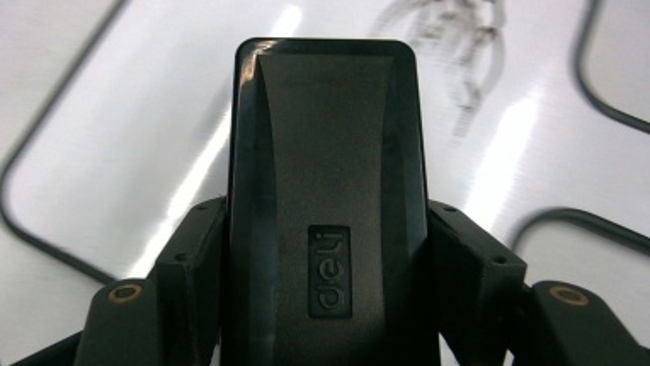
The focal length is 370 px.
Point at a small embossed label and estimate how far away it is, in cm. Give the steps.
Location: (330, 264)
Endpoints: (330, 225), (330, 317)
Size in pixels = 317 − 225 = 92 px
Physical size ≈ 1.9 cm
Depth = focal length × physical size ÷ size in pixels = 370 × 1.9 ÷ 92 = 7.6 cm
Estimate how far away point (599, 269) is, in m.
0.12
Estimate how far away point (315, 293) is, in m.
0.07
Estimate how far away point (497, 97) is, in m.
0.13
